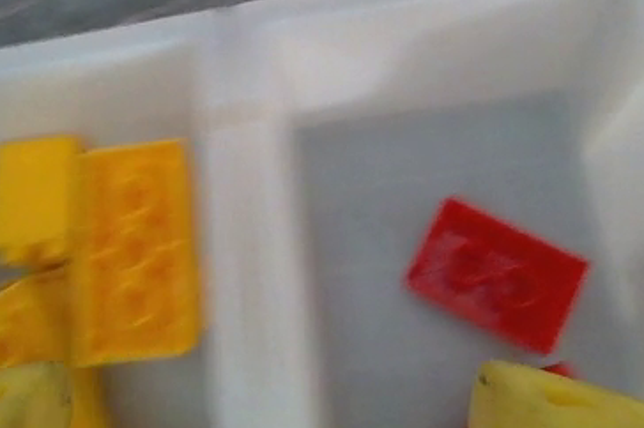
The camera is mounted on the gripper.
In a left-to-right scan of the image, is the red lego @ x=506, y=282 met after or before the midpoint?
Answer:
after
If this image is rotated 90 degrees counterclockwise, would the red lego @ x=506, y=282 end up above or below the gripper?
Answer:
above
